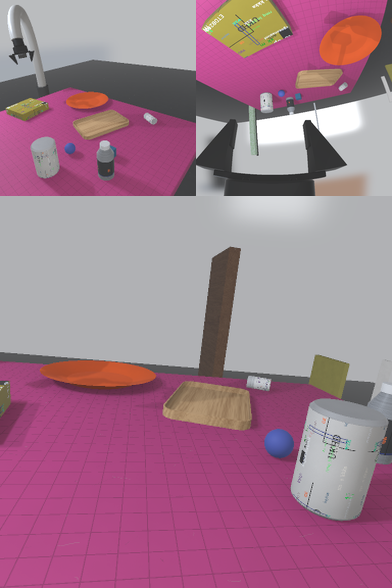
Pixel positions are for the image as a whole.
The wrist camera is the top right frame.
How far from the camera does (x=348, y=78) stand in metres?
0.687

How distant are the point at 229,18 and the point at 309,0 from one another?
19.5cm

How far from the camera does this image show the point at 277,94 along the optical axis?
770mm

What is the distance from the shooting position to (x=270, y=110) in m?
0.691

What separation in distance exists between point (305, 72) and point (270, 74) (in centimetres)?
15.8

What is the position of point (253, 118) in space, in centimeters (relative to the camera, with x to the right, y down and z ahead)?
(-62.5, 32.1, 177.4)

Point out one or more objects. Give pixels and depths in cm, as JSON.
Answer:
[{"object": "ball", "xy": [281, 93], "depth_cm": 68.3}, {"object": "box", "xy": [247, 25], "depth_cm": 23.1}, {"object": "can", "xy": [266, 102], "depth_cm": 68.0}, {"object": "tray", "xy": [317, 78], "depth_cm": 62.9}, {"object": "block", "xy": [298, 96], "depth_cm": 79.2}, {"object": "battery", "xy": [343, 86], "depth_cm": 73.7}]

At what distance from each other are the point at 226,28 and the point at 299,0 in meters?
0.188

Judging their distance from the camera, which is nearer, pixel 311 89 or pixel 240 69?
pixel 240 69

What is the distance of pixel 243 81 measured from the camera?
21.21 inches

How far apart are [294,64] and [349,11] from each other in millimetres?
296

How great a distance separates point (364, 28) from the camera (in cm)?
32.3

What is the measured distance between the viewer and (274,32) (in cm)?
27.0

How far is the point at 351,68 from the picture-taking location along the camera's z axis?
1.903 feet

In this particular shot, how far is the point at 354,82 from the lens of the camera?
759 millimetres

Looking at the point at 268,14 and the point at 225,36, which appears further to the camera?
the point at 225,36

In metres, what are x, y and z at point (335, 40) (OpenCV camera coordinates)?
(0.153, -0.195, 0.377)

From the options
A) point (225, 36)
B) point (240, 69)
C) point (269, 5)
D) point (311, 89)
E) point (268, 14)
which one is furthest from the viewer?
point (311, 89)
